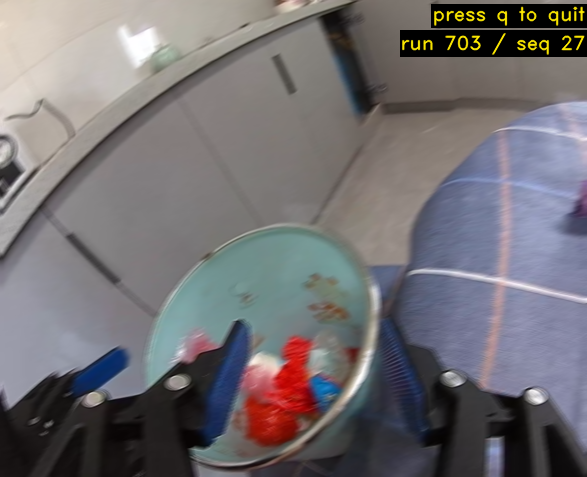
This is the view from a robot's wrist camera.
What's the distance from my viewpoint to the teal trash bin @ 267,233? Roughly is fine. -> ~299 millimetres
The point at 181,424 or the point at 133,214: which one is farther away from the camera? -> the point at 133,214
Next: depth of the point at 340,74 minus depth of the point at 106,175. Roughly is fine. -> ~668 millimetres
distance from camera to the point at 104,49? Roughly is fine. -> ~836 millimetres
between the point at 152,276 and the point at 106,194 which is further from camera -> the point at 152,276
